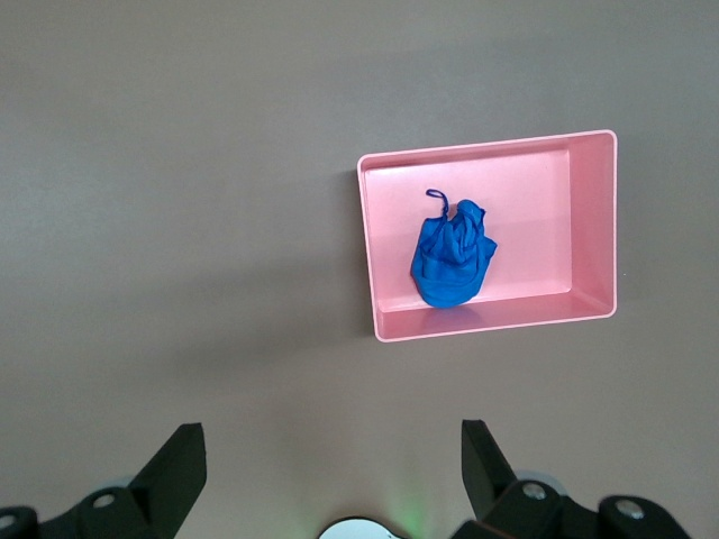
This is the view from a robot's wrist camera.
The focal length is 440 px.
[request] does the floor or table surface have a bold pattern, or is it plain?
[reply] plain grey, no bold pattern
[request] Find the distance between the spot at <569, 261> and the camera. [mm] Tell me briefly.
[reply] Close to 654 millimetres.
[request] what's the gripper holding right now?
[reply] nothing, it's empty
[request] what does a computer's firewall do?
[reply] filters network traffic to block unwanted connections
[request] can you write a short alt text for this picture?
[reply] a small blue cloth pouch sits in a pink tray on a grey surface, with black gripper fingers at the bottom edge.
